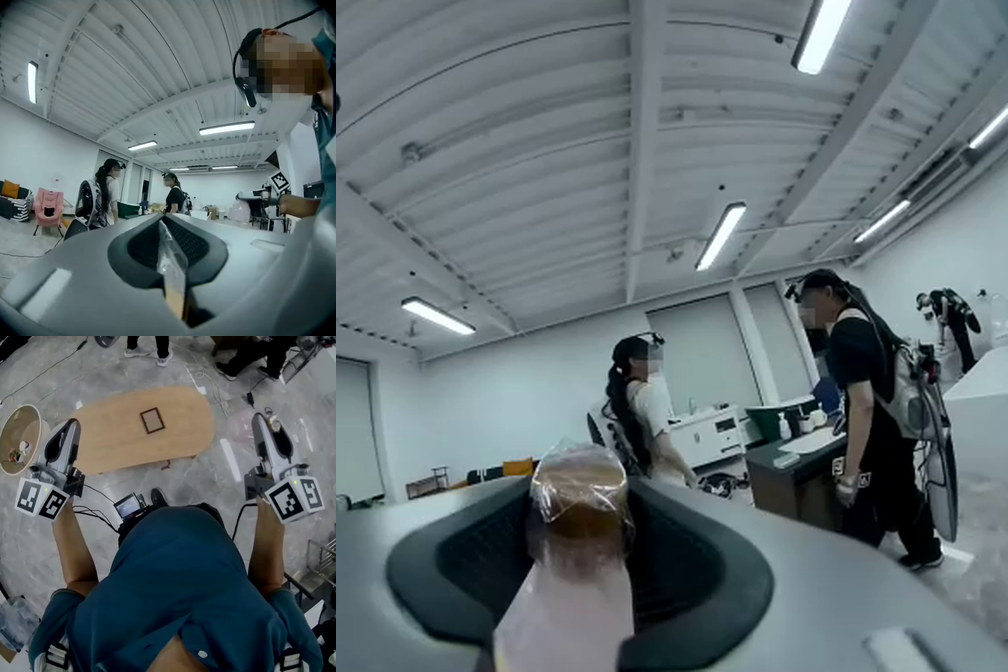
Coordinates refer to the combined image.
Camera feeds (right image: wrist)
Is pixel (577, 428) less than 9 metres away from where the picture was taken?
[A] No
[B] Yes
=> [B] Yes
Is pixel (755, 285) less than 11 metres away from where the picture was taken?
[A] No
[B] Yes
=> [B] Yes
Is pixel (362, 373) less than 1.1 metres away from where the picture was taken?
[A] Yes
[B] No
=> [B] No
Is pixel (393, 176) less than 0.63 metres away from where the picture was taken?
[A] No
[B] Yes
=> [A] No
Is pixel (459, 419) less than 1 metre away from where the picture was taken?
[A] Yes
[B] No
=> [B] No
